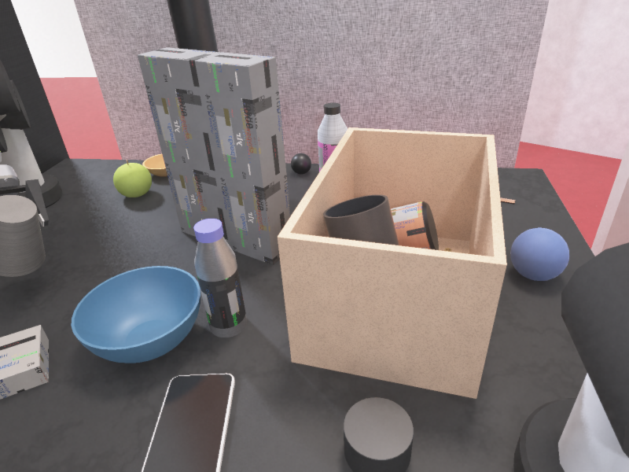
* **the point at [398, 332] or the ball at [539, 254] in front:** point at [398, 332]
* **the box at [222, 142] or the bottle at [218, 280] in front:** bottle
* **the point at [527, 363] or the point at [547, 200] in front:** point at [527, 363]
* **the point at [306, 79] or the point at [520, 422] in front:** point at [520, 422]
